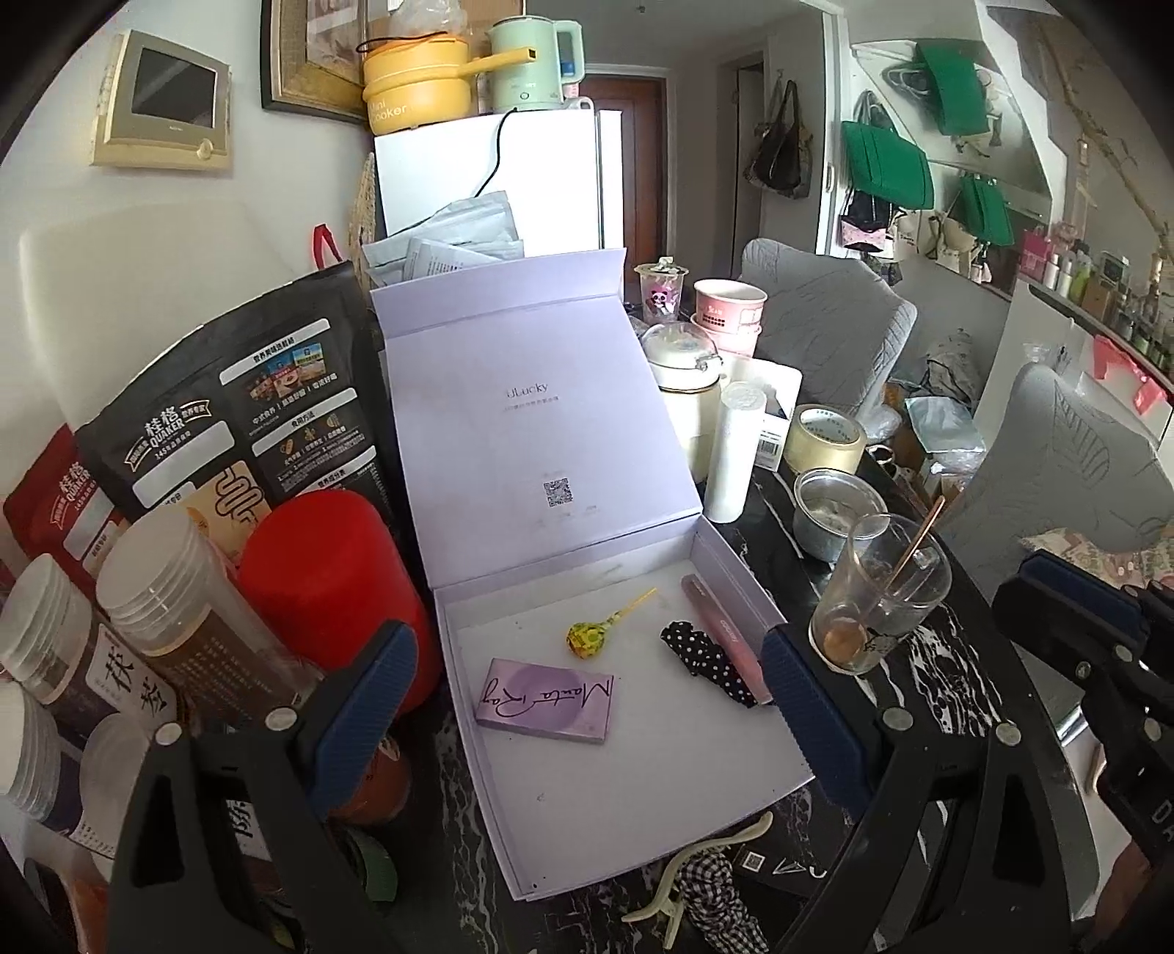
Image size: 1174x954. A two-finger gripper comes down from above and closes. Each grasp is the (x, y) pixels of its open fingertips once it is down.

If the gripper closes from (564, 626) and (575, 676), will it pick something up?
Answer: No

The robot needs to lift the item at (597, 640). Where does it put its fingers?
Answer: [[550, 641], [634, 642]]

